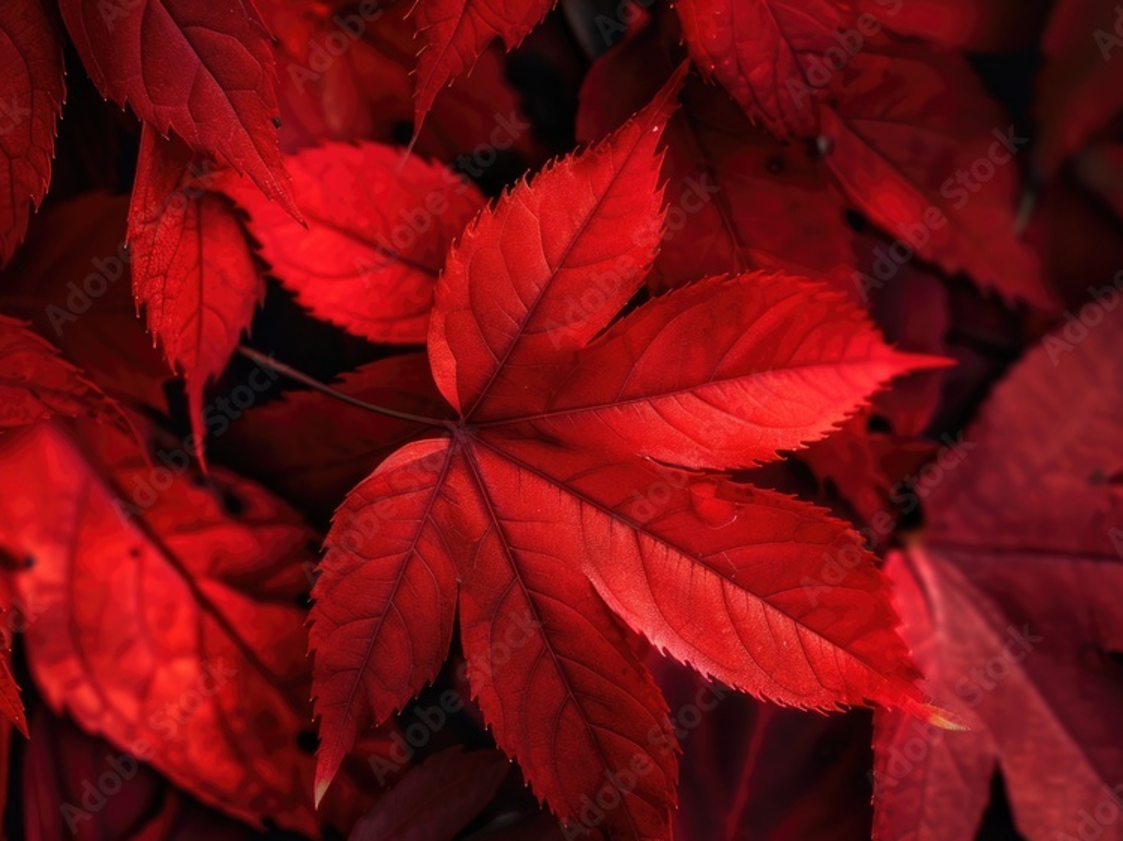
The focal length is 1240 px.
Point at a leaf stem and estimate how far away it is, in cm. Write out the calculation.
Location: (336, 392)
Opposite edges: (239, 350), (449, 427)
Size in the image = sqrt((449 - 239)**2 + (427 - 350)**2) = 224 px
Actual size ~ 2.5 cm
Depth = focal length * actual size / size in the image = 1240 * 2.5 / 224 = 13.8 cm
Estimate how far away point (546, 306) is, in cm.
12.3
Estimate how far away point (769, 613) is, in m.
0.122
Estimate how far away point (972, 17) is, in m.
0.143
